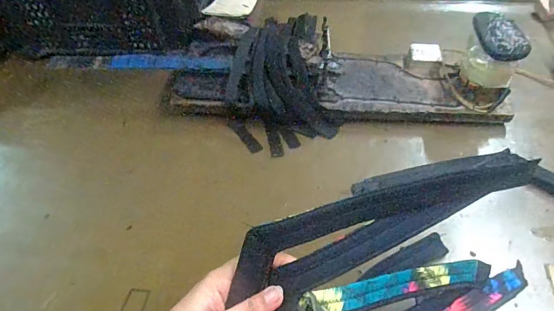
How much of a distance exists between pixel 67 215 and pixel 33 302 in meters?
0.115

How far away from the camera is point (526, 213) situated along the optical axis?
475mm

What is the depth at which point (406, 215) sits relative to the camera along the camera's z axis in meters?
0.306

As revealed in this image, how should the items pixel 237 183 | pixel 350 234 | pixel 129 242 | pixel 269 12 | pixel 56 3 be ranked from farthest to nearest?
1. pixel 269 12
2. pixel 56 3
3. pixel 237 183
4. pixel 129 242
5. pixel 350 234

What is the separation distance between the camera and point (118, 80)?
61.0 cm

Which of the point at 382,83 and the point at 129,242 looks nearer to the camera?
the point at 129,242

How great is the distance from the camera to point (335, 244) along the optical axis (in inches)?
11.90

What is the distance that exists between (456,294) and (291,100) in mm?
335

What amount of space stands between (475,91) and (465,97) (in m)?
0.016

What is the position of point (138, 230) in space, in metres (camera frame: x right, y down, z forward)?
(-0.171, 0.093, 0.487)

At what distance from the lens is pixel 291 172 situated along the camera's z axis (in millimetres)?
550

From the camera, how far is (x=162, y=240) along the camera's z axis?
1.579ft

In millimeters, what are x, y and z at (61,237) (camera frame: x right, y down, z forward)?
(-261, 100, 481)

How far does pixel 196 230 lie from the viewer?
49.3 cm

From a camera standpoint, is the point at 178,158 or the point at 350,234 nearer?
the point at 350,234

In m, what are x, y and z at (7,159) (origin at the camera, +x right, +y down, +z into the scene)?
(-0.387, 0.007, 0.576)

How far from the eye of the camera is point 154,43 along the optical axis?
69.6 centimetres

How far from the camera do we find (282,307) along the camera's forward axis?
0.996 feet

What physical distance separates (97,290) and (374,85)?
465mm

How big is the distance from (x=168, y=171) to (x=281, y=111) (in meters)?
0.182

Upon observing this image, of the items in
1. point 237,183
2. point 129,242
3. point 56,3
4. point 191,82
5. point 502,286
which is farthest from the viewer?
point 56,3

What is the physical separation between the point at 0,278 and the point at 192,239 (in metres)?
0.214

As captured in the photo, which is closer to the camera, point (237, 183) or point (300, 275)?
point (300, 275)
